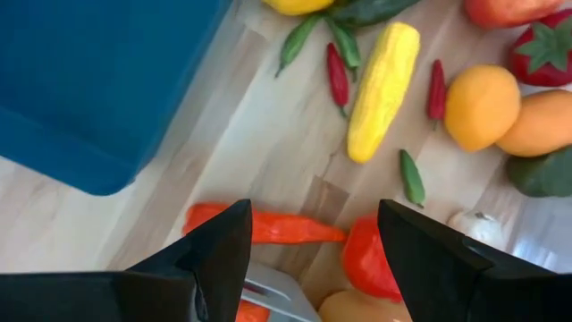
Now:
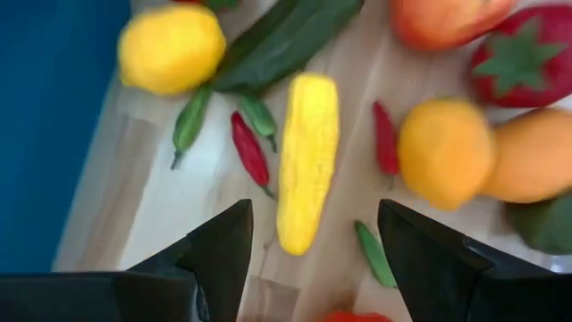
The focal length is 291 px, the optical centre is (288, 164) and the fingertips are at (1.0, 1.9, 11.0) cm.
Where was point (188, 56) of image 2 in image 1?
out of view
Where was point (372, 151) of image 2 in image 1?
[424, 98]
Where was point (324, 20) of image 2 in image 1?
out of view
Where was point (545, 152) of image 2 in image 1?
[551, 119]
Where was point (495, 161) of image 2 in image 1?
[515, 121]
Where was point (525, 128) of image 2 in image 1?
[543, 99]
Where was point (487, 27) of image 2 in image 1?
[538, 16]
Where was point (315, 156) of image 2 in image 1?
[395, 87]
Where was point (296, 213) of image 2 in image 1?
[369, 128]
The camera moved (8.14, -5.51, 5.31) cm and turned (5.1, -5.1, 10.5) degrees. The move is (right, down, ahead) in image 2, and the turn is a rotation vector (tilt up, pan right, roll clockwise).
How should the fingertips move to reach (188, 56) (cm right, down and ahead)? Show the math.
In image 1: out of view, so can't triangulate
Depth ≈ 17.1 cm
Right of the camera = (x − centre x) × depth / focal length = (188 − 288) × 17.1 / 291 = -5.9 cm
Down from the camera = (y − centre y) × depth / focal length = (56 − 164) × 17.1 / 291 = -6.3 cm
Offset = (right, down, depth) − fingertips = (-5.9, -6.3, 17.1) − (1.0, 1.9, 11.0) = (-6.9, -8.2, 6.1) cm
Is that point where the fingertips would close? no
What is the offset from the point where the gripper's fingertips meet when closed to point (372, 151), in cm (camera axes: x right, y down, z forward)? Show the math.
In image 1: (424, 98)
Lens distortion: small
Corrected for the turn = (424, 98) rotated by (-5.1, 5.1, -10.5) degrees = (441, 96)
Shift in x = 441 − 372 = 69 px
Pixels from centre = 441 − 288 = 153 px
Depth = (focal length × move right − pixels from centre × move ahead) / shift = (291 × 8.14 − 153 × 5.31) / 69 = (2368.74 − 812.43) / 69 = 1556.31 / 69 = 22.6 cm
Right of the camera = (x − centre x) × depth / focal length = (372 − 288) × 22.6 / 291 = 6.5 cm
Down from the camera = (y − centre y) × depth / focal length = (151 − 164) × 22.6 / 291 = -1.0 cm
Offset = (right, down, depth) − fingertips = (6.5, -1.0, 22.6) − (1.0, 1.9, 11.0) = (5.5, -2.9, 11.6) cm
Is that point where the fingertips would close? no
